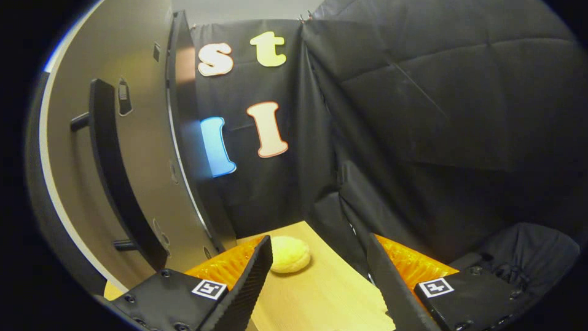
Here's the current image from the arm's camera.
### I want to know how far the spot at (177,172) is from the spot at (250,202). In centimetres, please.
roughly 60.6 cm

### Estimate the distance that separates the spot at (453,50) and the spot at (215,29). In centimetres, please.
Roughly 101.7 cm in a straight line.

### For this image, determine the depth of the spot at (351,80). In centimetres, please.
The depth is 62.0 cm.

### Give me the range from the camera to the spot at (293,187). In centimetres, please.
About 96.0 cm.

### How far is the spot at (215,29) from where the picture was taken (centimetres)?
It's 71.5 cm away.

